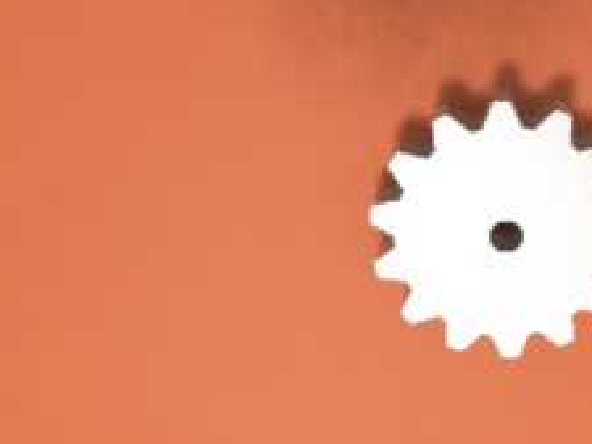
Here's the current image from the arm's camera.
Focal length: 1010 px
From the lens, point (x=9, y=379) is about 195 mm away.
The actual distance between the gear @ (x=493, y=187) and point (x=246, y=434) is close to 69 mm.
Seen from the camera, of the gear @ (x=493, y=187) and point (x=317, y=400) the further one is point (x=317, y=400).
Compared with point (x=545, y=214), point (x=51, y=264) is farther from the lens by 26 mm.
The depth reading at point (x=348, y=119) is 168 mm.
